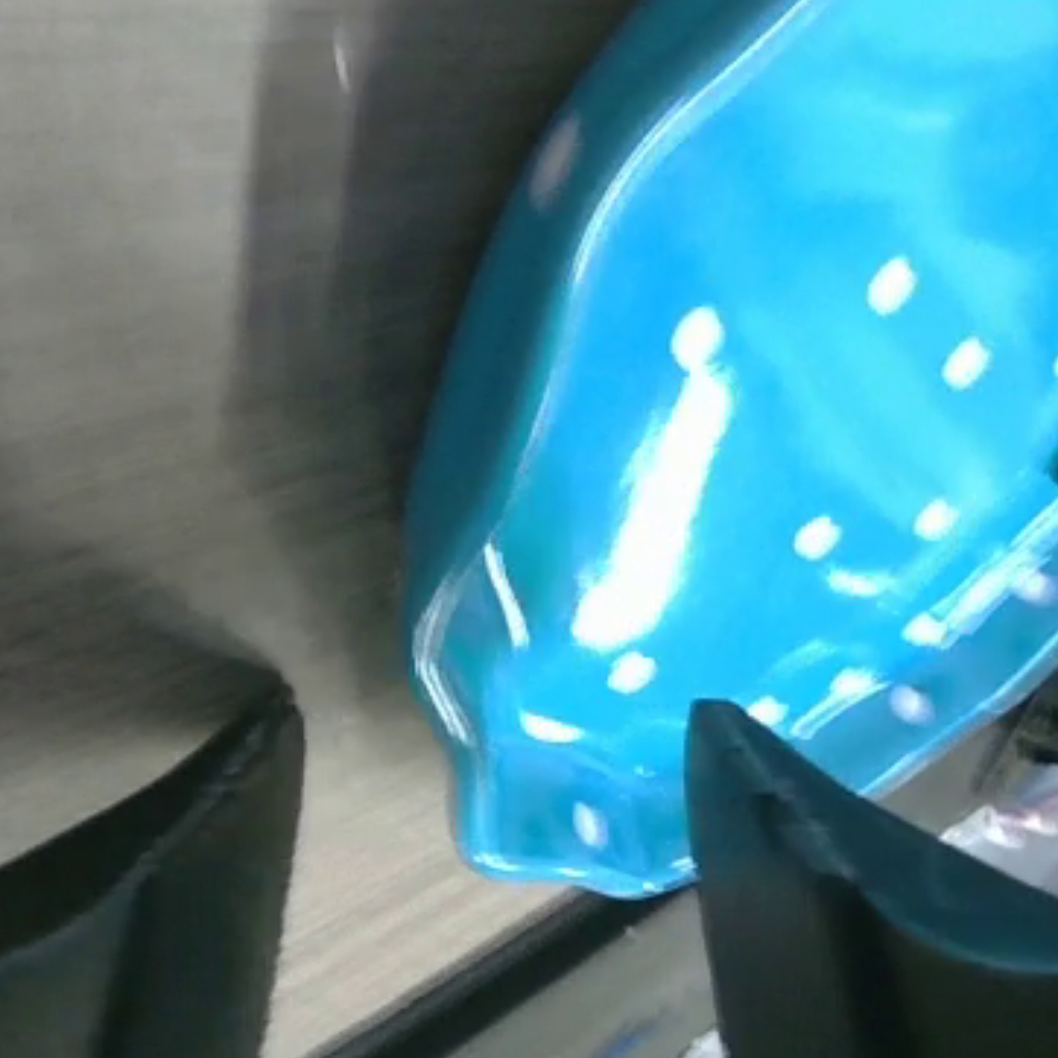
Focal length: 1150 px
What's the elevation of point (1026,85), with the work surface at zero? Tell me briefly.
Measured up from the work surface, point (1026,85) is at 0.8 inches.

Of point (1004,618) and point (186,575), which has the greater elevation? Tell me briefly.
Of point (1004,618) and point (186,575), point (1004,618) is higher.

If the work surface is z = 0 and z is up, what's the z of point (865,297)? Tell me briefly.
Point (865,297) is 0.7 inches above the work surface.

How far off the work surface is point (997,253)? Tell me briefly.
Point (997,253) is 0.9 inches above the work surface.

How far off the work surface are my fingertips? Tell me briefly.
The tool tip's height over the work surface is 0.7 inches.

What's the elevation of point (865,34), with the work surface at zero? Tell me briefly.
Relative to the work surface, the height of point (865,34) is 0.7 inches.

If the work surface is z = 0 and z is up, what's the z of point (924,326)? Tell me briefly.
Point (924,326) is 0.8 inches above the work surface.

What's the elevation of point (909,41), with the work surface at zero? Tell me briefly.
Relative to the work surface, the height of point (909,41) is 0.7 inches.

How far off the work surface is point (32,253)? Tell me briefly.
Point (32,253) is 0.0 inches above the work surface.

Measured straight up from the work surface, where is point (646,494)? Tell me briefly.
Point (646,494) is 0.6 inches above the work surface.

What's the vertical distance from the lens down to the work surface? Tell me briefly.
The camera is 3.7 inches above the work surface.

